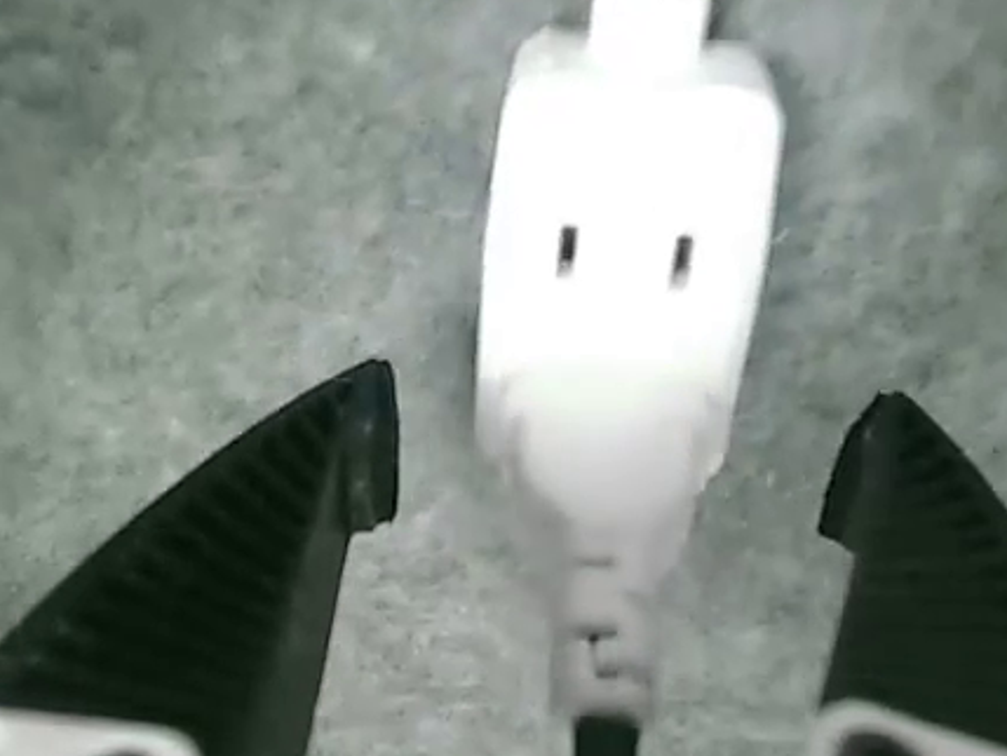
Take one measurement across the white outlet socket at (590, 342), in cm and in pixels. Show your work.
Real size ≈ 3.0 cm
Endpoints: (477, 327), (743, 363)
Size in the image = sqrt((743 - 477)^2 + (363 - 327)^2) = 268 px
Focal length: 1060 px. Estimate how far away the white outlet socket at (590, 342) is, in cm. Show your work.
Depth = focal length * real size / size in the image = 1060 * 3.0 / 268 = 11.9 cm
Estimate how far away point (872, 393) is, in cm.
14.1
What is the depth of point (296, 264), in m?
0.136
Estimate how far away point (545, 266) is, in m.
0.113
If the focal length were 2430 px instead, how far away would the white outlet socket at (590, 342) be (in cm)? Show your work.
Depth = focal length * real size / size in the image = 2430 * 3.0 / 268 = 27.2 cm
